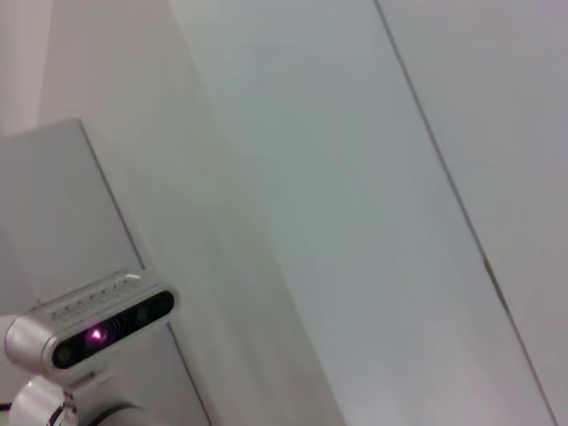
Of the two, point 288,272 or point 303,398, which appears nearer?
point 288,272

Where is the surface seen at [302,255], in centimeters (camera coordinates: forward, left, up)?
(73.7, -1.7, -5.6)

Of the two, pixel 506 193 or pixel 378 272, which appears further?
pixel 378 272

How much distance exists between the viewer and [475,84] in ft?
1.43

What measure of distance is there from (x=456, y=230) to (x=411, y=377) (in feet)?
0.75

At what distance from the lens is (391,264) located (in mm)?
597

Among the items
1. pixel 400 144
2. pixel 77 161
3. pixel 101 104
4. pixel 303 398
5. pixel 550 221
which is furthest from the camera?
pixel 77 161

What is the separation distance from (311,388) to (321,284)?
35.4 cm

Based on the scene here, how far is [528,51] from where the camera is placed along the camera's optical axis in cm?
39.2

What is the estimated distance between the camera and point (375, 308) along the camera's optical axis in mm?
650

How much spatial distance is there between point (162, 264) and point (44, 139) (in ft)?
1.86

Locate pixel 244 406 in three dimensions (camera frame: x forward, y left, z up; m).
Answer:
(1.306, 0.110, -0.466)

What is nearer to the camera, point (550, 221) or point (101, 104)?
point (550, 221)

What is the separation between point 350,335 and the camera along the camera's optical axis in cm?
71.4

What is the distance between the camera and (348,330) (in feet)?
2.34

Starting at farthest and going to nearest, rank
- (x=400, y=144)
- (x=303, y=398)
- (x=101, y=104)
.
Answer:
(x=101, y=104), (x=303, y=398), (x=400, y=144)

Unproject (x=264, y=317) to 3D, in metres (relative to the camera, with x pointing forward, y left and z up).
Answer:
(1.053, 0.051, -0.202)

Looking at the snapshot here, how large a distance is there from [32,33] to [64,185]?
470 millimetres

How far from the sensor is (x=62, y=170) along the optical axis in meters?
1.62

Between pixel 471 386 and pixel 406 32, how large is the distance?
36.4 cm

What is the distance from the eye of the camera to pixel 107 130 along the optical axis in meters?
1.37

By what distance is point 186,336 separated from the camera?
148.0cm

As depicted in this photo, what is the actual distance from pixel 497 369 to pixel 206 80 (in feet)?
1.77
